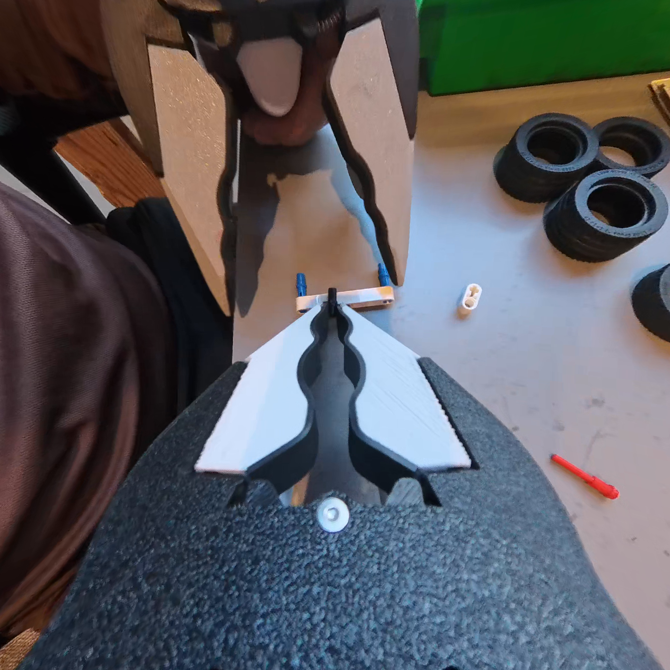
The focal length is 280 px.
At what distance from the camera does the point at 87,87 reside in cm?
23.4

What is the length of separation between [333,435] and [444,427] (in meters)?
0.08

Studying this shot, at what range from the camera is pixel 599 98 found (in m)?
0.18

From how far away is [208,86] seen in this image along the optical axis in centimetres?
10.2

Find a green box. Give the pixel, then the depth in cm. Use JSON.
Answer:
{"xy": [543, 43], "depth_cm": 16.8}

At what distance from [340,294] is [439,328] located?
0.06m

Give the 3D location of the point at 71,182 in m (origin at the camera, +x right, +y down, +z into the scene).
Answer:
(-0.340, -0.196, 0.362)

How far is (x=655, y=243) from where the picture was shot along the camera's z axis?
155mm

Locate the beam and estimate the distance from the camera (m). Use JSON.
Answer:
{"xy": [366, 303], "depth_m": 0.157}

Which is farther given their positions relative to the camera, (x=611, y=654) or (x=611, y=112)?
(x=611, y=112)

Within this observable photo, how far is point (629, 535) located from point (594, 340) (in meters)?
0.09

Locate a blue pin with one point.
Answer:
(383,273)

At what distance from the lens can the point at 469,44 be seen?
168 millimetres

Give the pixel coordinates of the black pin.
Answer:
(332, 298)

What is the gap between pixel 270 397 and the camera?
0.08m

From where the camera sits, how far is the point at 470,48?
170 millimetres

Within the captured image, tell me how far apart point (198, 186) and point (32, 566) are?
0.793ft

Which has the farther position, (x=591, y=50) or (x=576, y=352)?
(x=591, y=50)

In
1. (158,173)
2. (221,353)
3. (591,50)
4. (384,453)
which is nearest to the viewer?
(384,453)

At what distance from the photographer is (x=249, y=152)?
20.2cm

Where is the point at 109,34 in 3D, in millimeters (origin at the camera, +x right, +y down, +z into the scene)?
(-75, -100, 94)
